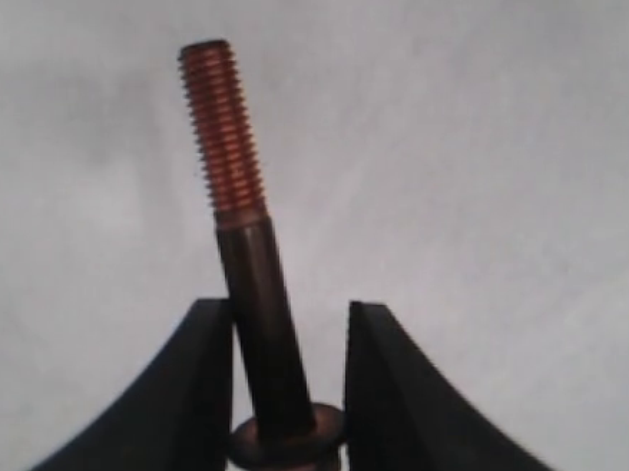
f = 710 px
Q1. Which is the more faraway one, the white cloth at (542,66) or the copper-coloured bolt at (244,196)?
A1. the white cloth

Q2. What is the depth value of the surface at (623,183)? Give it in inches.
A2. About 7.6 inches.

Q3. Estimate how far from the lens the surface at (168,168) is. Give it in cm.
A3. The depth is 18.9 centimeters.

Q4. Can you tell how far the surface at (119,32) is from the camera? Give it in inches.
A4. 7.0 inches.

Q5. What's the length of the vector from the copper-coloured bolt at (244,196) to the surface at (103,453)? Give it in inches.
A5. About 1.7 inches, straight-line.

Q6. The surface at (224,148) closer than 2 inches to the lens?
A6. no

